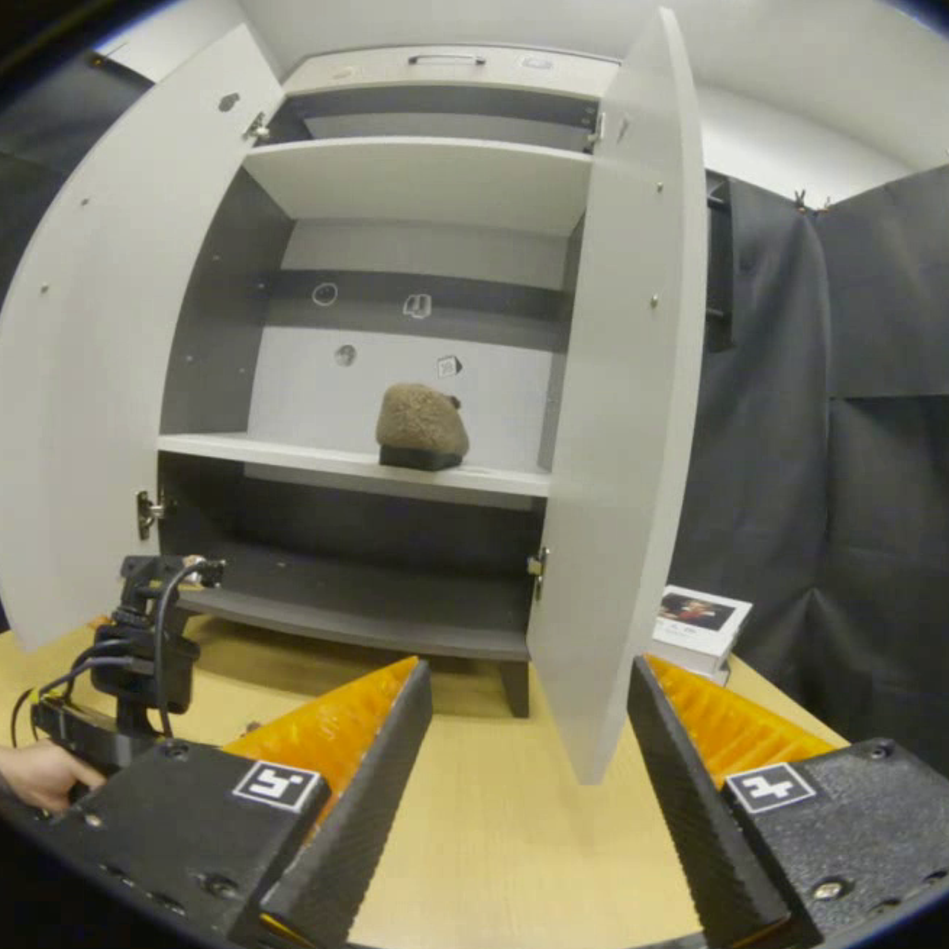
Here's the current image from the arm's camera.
Do you know how wide the shelved slipper is? 8.3 cm
What's the length of the vector from the cabinet near (409, 181) to the shelved slipper near (422, 428)? 44.4 cm
Which is farther out, the cabinet or the shelved slipper? The cabinet
